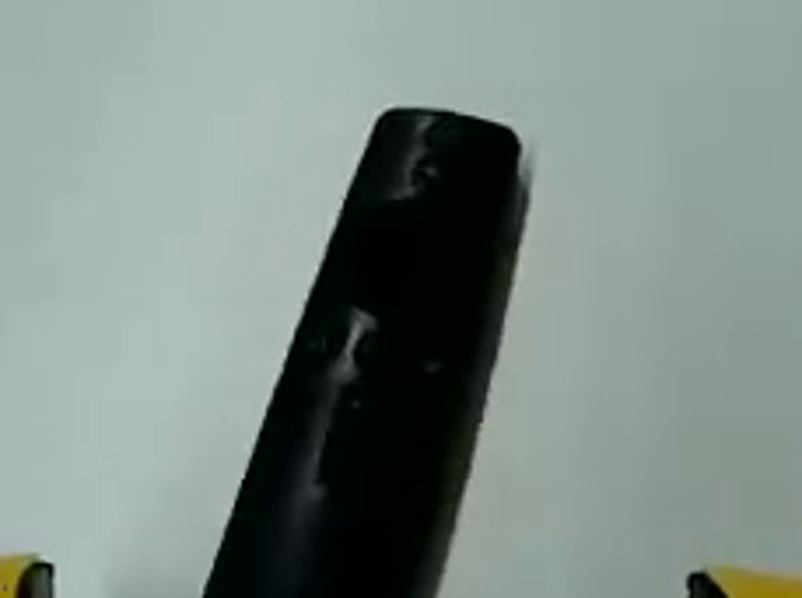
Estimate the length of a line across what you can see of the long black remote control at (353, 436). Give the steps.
Real size: about 4.2 cm
Edge pixels: (267, 407), (459, 473)
Apparent size = sqrt((459 - 267)^2 + (473 - 407)^2) = 203 px
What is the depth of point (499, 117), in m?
0.205
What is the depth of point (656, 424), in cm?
15.4
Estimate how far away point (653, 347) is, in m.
0.165
